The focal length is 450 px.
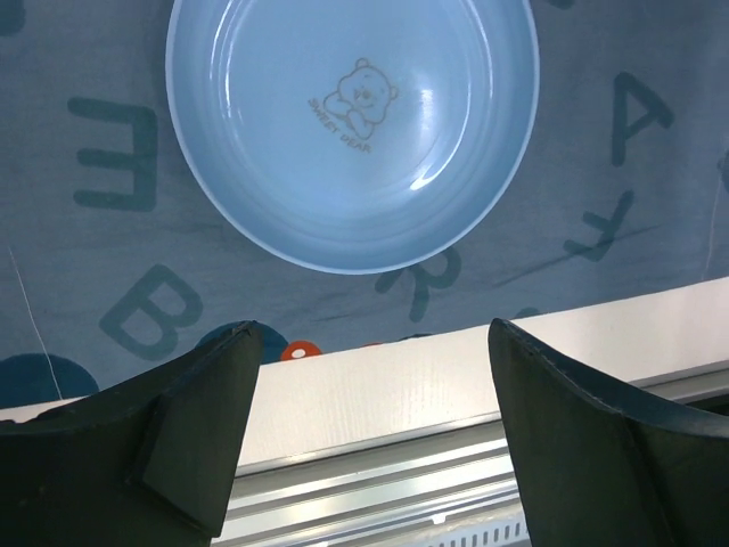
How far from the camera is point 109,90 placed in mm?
229

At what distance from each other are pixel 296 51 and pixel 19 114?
145 mm

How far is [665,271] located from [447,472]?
244 millimetres

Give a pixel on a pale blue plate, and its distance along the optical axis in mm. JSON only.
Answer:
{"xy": [353, 127], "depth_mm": 261}

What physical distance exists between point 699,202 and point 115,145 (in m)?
0.404

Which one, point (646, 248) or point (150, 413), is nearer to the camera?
point (150, 413)

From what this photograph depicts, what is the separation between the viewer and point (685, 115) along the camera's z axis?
0.308 meters

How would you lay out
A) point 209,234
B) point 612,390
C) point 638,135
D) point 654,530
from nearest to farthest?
1. point 654,530
2. point 612,390
3. point 209,234
4. point 638,135

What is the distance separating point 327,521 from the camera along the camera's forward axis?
367 mm

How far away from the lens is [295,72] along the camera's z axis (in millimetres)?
243

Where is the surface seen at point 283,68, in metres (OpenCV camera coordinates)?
(-0.048, -0.112, 0.241)

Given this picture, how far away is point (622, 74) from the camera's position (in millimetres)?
286

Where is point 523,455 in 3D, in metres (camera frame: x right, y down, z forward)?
(0.040, 0.047, 0.114)

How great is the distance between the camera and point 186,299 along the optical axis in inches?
10.87

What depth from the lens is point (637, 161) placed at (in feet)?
1.029

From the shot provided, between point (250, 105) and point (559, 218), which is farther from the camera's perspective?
point (559, 218)

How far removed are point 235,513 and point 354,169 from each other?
0.277 m

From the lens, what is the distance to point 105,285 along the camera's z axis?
26.3 cm
